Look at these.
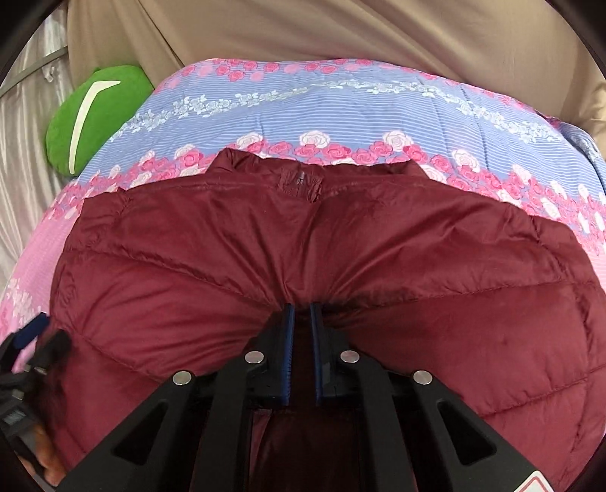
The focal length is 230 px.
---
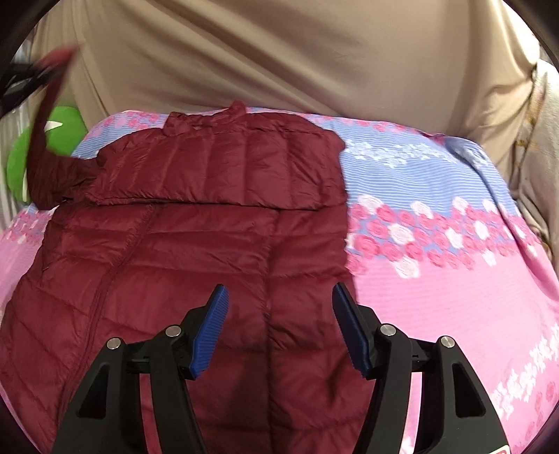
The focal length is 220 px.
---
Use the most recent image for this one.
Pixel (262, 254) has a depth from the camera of 216 millimeters.
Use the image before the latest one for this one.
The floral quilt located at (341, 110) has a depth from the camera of 286 millimeters.
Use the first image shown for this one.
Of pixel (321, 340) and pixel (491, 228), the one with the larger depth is pixel (491, 228).
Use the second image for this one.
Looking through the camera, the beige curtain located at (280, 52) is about 339 millimeters away.
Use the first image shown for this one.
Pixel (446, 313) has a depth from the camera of 111 millimeters.
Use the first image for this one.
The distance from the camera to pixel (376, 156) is 250 millimeters.
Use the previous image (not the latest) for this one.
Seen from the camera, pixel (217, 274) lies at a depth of 132 millimeters.
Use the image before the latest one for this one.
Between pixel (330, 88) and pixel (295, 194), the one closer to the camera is pixel (295, 194).
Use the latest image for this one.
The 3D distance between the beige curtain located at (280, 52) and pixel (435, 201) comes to 433 millimeters.
